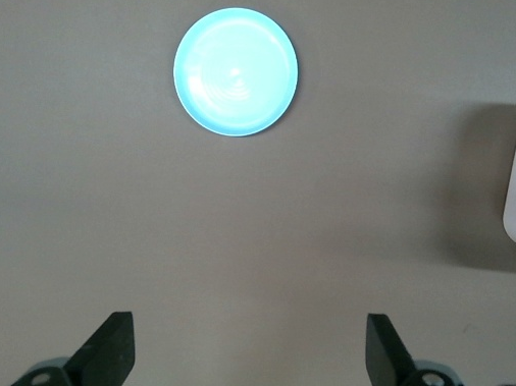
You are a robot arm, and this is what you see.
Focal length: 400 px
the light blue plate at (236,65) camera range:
60 cm
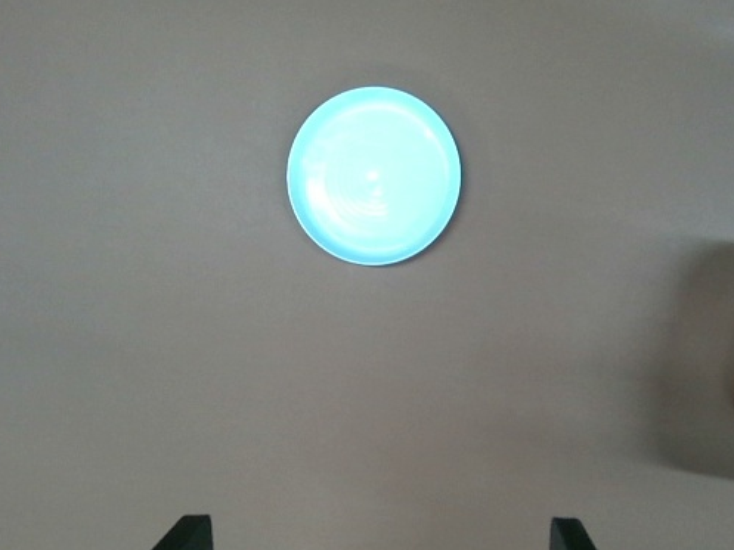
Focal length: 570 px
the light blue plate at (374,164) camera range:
62 cm
